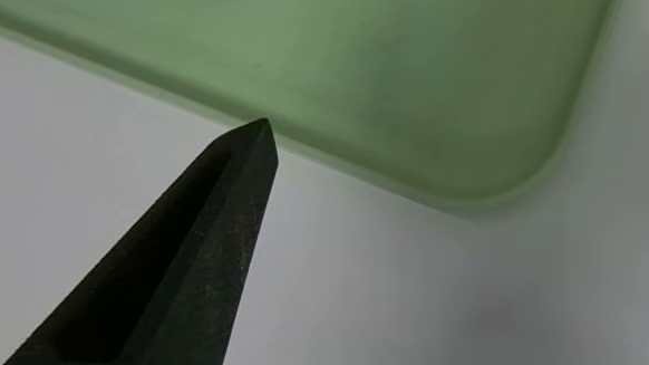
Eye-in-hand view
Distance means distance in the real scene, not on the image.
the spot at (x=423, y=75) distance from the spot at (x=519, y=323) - 84 mm
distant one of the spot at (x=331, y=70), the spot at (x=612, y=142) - the spot at (x=331, y=70)
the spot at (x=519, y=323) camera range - 219 mm
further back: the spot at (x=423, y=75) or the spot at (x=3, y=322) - the spot at (x=3, y=322)
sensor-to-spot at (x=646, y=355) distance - 203 mm
